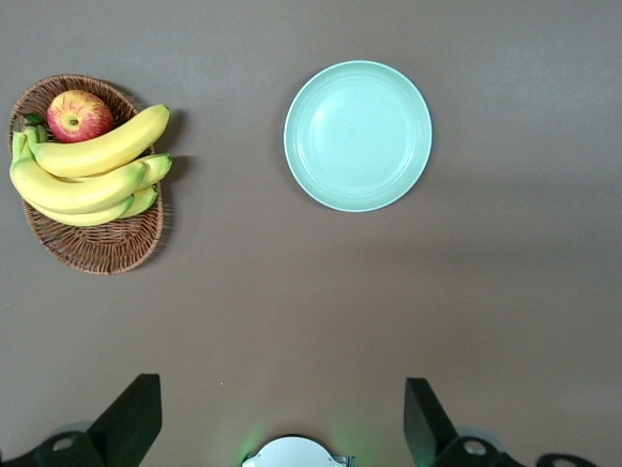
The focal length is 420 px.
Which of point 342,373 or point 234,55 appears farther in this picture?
point 342,373

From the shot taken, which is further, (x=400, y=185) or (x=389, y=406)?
(x=389, y=406)

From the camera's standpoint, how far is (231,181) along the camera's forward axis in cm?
60.8

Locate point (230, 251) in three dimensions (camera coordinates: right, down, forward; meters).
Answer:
(-0.123, 0.027, 0.636)

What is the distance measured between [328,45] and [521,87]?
267 millimetres

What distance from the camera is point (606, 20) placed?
53.9 centimetres

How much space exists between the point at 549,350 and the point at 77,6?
2.821ft

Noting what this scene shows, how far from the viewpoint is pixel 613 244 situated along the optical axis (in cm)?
61.7

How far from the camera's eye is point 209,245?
0.635 meters

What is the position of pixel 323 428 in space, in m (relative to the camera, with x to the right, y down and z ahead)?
(0.022, 0.343, 0.718)

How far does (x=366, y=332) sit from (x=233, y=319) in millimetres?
215

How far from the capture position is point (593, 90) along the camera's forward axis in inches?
22.09

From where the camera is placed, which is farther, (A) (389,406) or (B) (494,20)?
(A) (389,406)

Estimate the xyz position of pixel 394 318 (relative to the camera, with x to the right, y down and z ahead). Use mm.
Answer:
(133, 135, 658)

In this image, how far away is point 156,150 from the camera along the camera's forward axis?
59.8cm

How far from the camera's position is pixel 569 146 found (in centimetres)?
58.1

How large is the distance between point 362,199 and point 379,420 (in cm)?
39.2

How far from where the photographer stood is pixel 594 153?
583 millimetres

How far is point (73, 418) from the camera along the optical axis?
2.389 feet

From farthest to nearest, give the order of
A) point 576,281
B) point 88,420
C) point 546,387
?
point 88,420 → point 546,387 → point 576,281

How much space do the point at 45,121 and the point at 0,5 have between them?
0.163 meters

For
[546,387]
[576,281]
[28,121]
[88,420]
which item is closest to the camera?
[28,121]

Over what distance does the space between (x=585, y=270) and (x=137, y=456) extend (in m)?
0.688
